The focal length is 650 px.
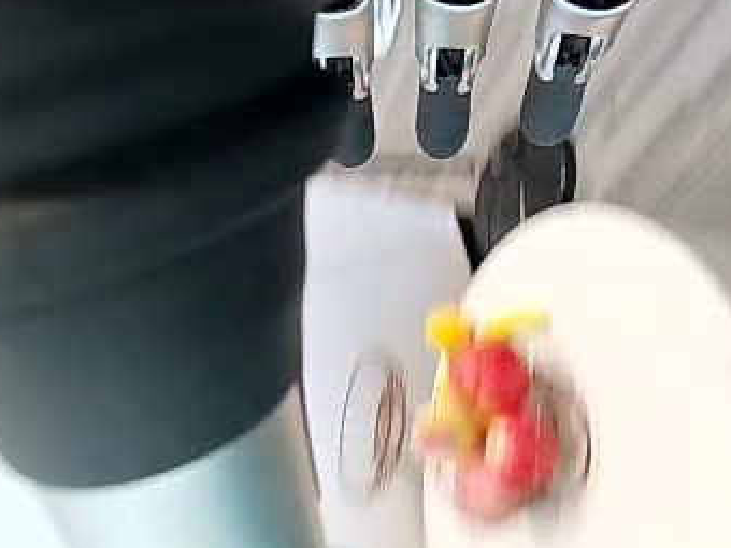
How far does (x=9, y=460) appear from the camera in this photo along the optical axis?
70 millimetres

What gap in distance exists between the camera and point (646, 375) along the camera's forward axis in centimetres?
56.4

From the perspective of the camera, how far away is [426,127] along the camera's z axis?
0.178 metres

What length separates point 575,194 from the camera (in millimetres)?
1153

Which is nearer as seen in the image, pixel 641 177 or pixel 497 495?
pixel 497 495

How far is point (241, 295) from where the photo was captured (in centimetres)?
6.8

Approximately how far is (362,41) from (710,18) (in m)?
0.955

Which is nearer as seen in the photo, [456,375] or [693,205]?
[456,375]

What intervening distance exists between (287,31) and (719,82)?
38.16 inches

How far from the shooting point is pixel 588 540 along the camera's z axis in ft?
1.996

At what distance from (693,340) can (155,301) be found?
544 mm

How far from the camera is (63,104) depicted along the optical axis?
0.170 ft

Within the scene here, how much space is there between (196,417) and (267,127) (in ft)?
0.100

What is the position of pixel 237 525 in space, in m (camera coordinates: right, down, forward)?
(-0.014, 0.028, 0.078)

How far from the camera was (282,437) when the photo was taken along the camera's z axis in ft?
0.265

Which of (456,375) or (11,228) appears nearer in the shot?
(11,228)

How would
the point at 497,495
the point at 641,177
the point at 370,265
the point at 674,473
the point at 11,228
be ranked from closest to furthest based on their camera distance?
the point at 11,228
the point at 674,473
the point at 497,495
the point at 641,177
the point at 370,265

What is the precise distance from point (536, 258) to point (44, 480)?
0.713 metres

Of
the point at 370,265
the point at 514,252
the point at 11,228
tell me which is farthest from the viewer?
the point at 370,265

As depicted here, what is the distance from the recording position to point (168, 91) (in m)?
0.055

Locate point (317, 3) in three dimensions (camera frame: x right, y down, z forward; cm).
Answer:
(-0.5, -2.6, 6.1)

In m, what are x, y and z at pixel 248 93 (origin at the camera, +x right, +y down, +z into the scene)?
(-0.011, -0.017, 0.060)

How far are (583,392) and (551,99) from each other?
1.745 feet
